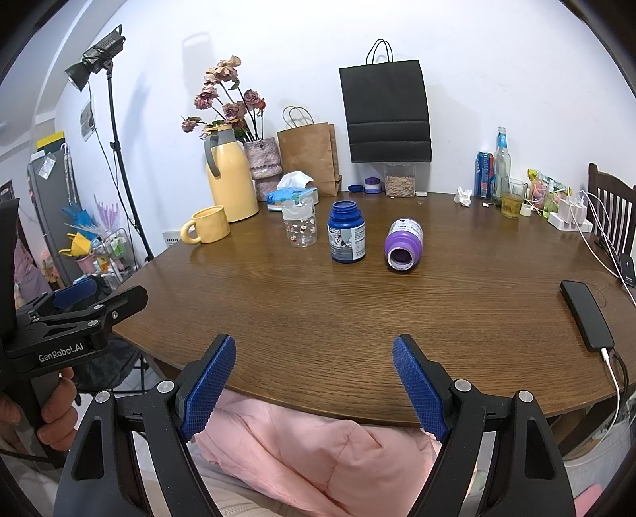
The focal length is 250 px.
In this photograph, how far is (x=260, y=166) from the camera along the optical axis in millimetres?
816

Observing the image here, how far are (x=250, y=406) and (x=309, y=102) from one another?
91.4cm

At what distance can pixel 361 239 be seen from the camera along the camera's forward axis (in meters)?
0.410

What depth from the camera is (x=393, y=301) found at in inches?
12.84

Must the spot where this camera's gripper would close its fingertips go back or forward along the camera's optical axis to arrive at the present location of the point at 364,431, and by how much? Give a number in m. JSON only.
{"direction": "forward", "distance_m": 0.044}

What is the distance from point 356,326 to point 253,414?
17.3 cm

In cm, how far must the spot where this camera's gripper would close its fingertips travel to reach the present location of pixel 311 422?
13.1

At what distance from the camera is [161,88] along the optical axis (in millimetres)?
822

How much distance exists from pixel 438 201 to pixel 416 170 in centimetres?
16.3

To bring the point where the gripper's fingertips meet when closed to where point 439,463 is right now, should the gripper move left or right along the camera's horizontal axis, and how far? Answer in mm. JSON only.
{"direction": "right", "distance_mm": 31}

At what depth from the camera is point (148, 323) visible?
0.345 m

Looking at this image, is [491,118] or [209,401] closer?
[209,401]

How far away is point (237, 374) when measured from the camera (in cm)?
25.2

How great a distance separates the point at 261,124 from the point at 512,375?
102.5cm

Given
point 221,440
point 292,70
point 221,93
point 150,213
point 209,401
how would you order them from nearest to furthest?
point 209,401, point 221,440, point 292,70, point 221,93, point 150,213

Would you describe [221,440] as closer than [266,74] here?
Yes

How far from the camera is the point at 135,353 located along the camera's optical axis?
0.796 metres

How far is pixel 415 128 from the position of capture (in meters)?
0.577

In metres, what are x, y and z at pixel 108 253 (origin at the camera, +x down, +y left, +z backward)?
(-0.127, 1.579, -1.369)

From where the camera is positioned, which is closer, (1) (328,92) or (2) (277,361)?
(2) (277,361)

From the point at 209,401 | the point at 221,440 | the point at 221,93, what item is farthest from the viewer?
the point at 221,93

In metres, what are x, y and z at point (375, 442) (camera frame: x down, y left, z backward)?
(0.149, -0.052, -0.169)

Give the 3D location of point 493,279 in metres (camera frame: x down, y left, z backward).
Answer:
(0.016, -0.294, -0.326)

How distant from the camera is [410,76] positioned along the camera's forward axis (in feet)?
1.623

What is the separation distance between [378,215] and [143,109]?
141.4 centimetres

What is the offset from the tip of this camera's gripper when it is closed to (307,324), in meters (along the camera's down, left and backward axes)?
(0.034, 0.010, -0.182)

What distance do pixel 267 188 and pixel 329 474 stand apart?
883 millimetres
